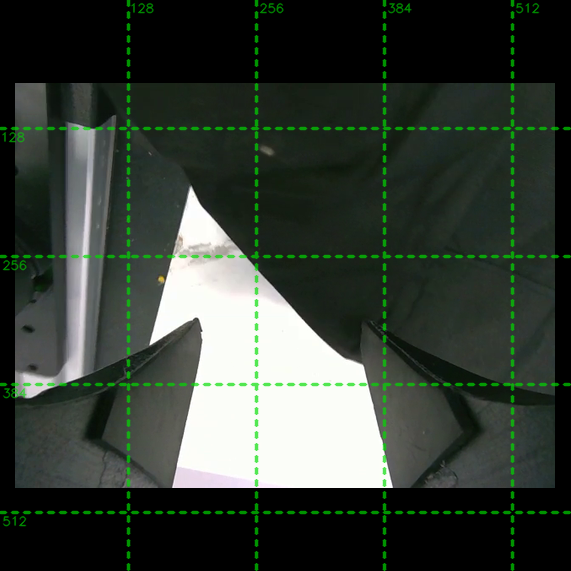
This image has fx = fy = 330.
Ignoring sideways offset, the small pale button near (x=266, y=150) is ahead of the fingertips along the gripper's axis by 0.042 meters.
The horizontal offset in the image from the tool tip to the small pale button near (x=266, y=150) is 0.005 meters to the left.
